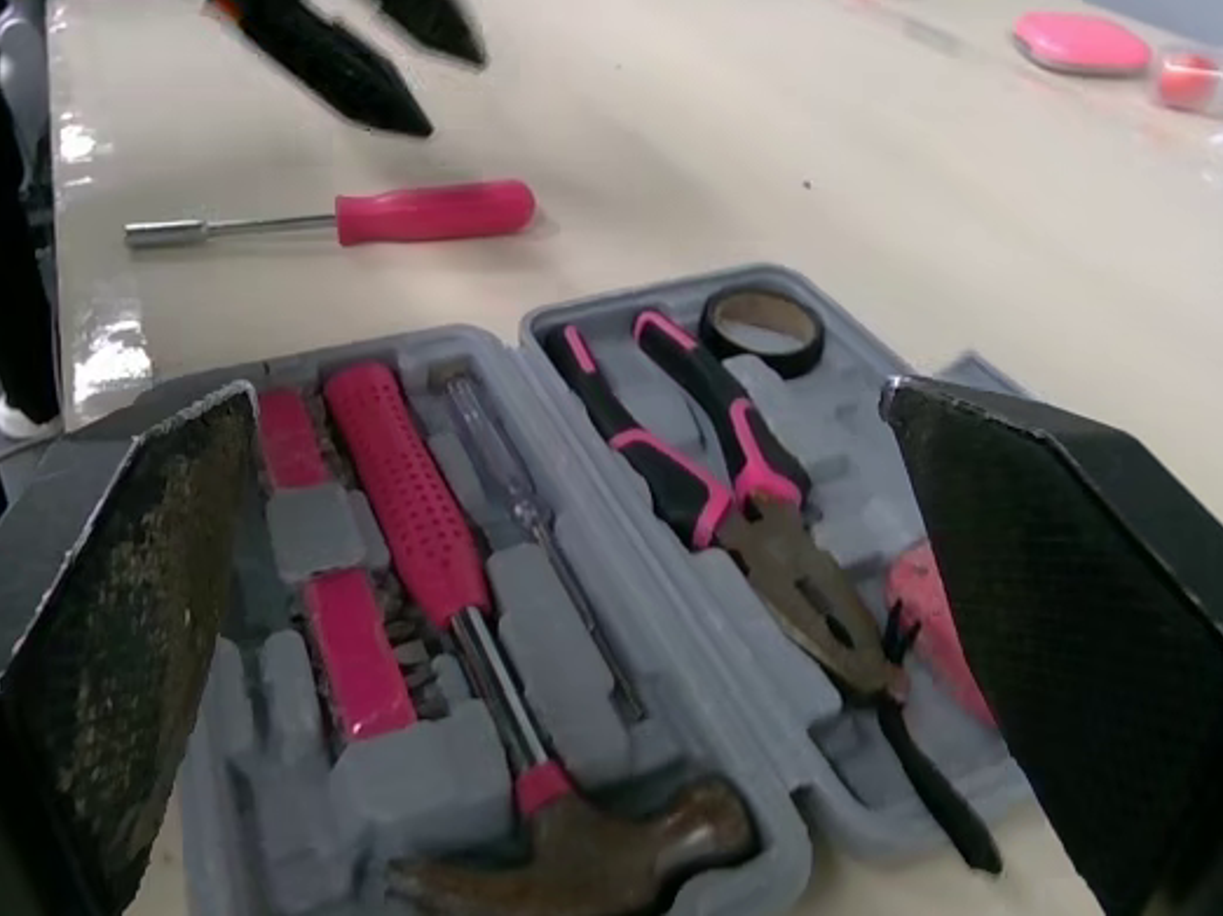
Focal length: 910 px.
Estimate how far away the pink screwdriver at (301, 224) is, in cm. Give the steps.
Real span ≈ 17.6 cm
Edges: (127, 240), (536, 204)
Span in pixels = √((536 - 127)² + (240 - 204)²) = 411 px
Depth = focal length × real span / span in pixels = 910 × 17.6 / 411 = 39.0 cm
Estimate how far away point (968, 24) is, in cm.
66.8
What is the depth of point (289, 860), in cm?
18.9
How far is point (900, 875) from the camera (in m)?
0.193
